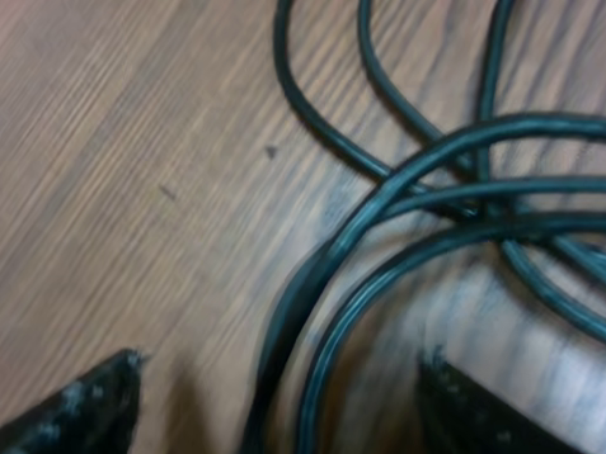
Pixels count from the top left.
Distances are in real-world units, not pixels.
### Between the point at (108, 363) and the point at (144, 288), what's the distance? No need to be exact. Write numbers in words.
Forty-nine millimetres

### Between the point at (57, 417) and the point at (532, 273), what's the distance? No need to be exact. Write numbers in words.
One hundred millimetres

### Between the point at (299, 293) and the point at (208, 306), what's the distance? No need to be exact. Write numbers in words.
Twenty-eight millimetres

